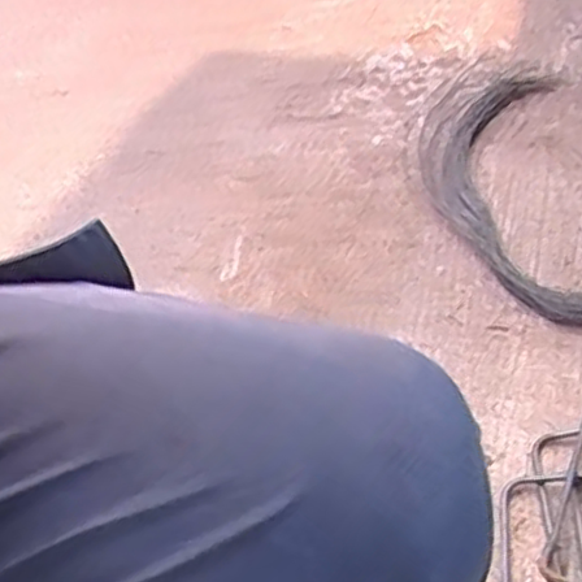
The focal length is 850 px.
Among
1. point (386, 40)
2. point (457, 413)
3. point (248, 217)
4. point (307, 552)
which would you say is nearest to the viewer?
point (307, 552)

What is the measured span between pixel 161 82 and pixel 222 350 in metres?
0.860

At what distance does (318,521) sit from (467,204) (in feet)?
2.031

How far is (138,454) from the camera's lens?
27.8cm

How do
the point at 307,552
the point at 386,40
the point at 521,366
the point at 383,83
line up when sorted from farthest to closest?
1. the point at 386,40
2. the point at 383,83
3. the point at 521,366
4. the point at 307,552

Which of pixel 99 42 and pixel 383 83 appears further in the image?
pixel 99 42

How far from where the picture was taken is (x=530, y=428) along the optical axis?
2.068ft

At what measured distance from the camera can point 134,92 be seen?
3.565 ft

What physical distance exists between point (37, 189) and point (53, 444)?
716mm

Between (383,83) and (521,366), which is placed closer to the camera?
(521,366)

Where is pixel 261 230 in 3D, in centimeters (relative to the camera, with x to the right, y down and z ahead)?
(-2.9, -6.0, 87.5)

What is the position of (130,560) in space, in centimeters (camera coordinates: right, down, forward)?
(-5.1, 8.6, 27.2)

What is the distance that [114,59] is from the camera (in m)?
1.167

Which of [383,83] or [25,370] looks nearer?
[25,370]

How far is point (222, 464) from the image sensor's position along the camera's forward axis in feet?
0.898

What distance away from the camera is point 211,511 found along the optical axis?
0.889 ft

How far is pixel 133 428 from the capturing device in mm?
281

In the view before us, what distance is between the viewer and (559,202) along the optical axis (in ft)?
2.748

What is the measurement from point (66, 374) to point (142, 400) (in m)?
0.029

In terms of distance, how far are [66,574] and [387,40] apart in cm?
98.8

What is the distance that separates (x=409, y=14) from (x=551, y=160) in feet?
1.322

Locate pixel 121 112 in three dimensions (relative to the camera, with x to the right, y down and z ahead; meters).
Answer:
(-0.199, -0.209, 1.056)

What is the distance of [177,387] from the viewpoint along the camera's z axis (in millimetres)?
288
